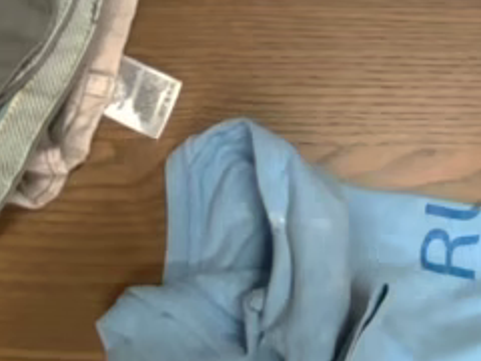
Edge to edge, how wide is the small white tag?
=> 35 mm.
